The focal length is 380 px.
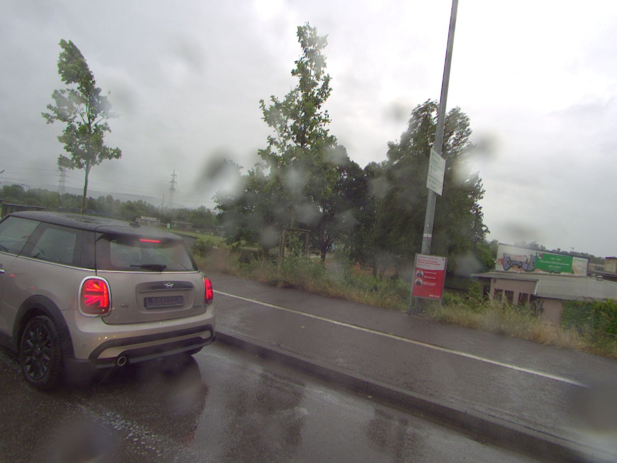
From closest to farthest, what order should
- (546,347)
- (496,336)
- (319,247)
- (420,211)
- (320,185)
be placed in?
(546,347) < (496,336) < (320,185) < (420,211) < (319,247)

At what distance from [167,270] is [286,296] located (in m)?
5.01

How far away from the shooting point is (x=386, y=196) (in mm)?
32202

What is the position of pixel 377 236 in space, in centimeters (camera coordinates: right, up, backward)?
(643, -43, -3515)

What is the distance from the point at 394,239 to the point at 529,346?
1063 inches

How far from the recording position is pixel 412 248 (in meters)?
32.4

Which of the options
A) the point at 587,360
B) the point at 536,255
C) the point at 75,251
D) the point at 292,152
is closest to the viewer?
the point at 75,251

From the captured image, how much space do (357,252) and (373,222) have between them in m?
3.92

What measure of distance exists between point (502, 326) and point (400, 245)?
2566 cm

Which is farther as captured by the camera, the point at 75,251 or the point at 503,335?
the point at 503,335

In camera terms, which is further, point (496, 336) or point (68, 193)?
point (68, 193)

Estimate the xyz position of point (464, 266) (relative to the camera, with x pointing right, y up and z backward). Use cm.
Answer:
(2152, -467, -5192)

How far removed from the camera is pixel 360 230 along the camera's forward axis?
1927 inches

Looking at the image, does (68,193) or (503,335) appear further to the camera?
(68,193)

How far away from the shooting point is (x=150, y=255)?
3869mm

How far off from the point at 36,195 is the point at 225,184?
2558 cm

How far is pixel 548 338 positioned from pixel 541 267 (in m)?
49.3

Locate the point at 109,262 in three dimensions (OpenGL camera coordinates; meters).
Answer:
(-1.74, -0.27, -3.34)

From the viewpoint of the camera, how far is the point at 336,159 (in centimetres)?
1035

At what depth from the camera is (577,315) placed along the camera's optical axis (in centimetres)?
1586

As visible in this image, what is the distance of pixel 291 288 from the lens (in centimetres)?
954

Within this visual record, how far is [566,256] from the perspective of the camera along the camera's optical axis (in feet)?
155

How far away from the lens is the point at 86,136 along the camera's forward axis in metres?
16.7
